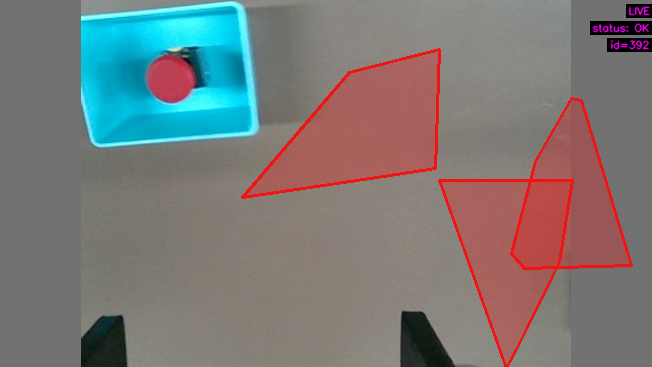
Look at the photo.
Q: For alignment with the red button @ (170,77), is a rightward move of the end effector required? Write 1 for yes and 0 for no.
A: 0
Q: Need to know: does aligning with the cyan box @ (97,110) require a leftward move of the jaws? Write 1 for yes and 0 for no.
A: 1
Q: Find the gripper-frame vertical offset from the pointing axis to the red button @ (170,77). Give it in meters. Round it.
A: up by 0.10
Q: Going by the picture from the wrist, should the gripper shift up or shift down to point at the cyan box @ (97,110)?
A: up
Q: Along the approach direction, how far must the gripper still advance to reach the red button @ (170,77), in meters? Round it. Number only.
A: 0.22
